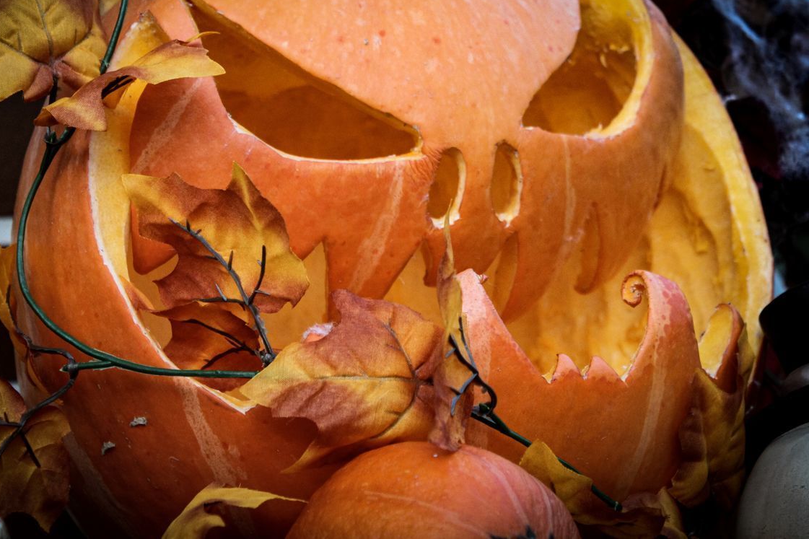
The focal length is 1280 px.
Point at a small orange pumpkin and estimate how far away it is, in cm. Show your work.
Position in the image: (433, 498)
Edges: (311, 498), (563, 506)
Size in the image = √((563 - 311)² + (506 - 498)²) = 252 px
Actual size ≈ 9.3 cm
Depth = focal length × actual size / size in the image = 1280 × 9.3 / 252 = 47.2 cm
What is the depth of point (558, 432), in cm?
54.8
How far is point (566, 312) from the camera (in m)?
0.726
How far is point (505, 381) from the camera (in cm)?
53.5
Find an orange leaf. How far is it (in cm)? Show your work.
Position in the image: (356, 379)
Edges: (274, 414), (440, 337)
Size in the image = √((440 - 274)² + (414 - 337)²) = 183 px
Actual size ≈ 7.2 cm
Depth = focal length × actual size / size in the image = 1280 × 7.2 / 183 = 50.4 cm
